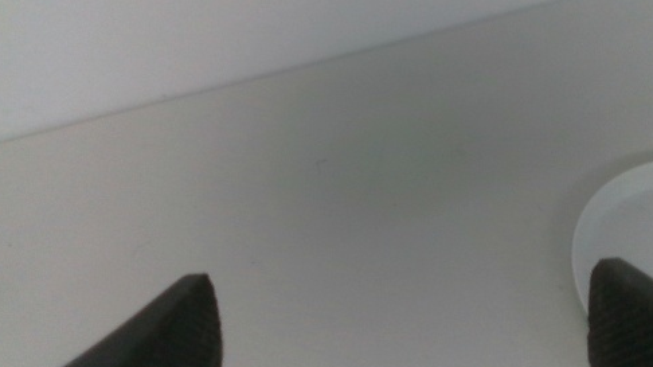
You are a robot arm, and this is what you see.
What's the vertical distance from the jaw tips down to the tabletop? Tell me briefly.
I'd estimate 27.6 cm.
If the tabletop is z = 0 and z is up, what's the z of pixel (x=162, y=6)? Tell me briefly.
It's 10.1 cm up.
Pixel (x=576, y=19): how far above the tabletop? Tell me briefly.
Its height is 0.0 cm.
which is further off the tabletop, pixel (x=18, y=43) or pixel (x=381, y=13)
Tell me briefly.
It's pixel (x=18, y=43).
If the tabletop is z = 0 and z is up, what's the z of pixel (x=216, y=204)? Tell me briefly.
It's 0.0 cm up.
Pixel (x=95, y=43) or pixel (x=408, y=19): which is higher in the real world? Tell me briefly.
It's pixel (x=95, y=43).
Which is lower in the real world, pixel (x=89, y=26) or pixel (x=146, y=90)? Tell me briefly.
Pixel (x=146, y=90) is lower.
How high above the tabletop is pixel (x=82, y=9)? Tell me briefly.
It's 11.3 cm up.
